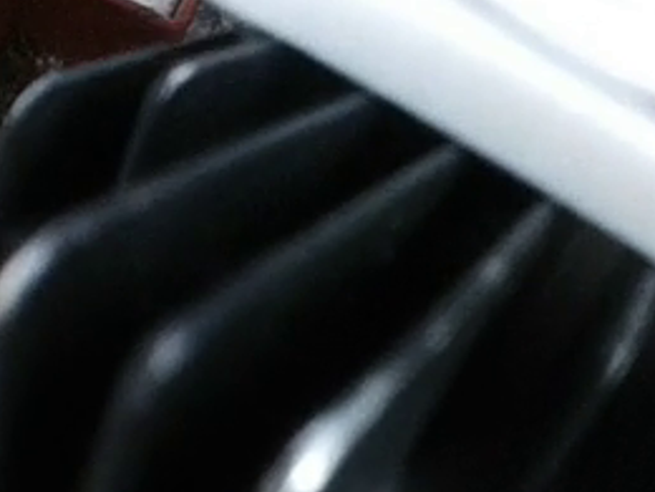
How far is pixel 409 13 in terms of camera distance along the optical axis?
3.8 centimetres

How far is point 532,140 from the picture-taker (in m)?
0.036

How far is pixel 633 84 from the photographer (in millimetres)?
40

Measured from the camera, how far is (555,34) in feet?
0.136

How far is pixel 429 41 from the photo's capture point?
0.038 meters

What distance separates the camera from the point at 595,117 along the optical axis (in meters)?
0.035

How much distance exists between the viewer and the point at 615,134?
0.035m

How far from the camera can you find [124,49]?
0.513ft
